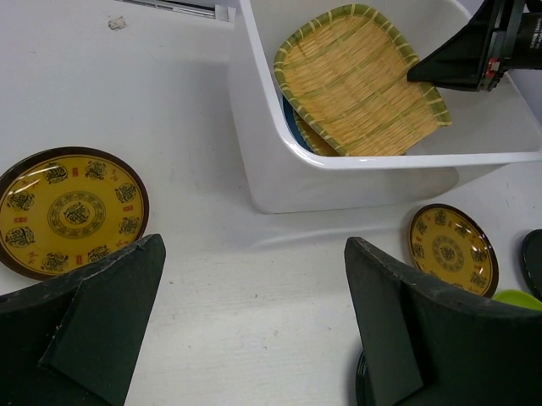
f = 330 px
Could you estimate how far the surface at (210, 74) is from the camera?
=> Somewhere near 492 millimetres.
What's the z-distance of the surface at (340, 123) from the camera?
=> Approximately 424 millimetres.
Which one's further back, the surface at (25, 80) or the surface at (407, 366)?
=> The surface at (25, 80) sits farther back.
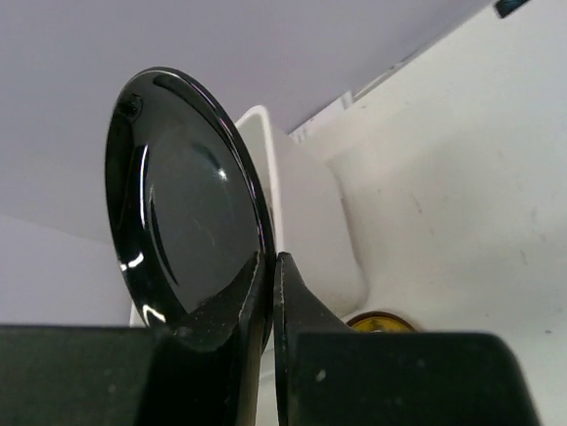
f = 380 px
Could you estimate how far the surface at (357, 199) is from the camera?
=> Somewhere near 544 millimetres.
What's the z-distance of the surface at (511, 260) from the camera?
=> Approximately 362 millimetres.
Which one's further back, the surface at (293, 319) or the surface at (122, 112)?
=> The surface at (122, 112) sits farther back.
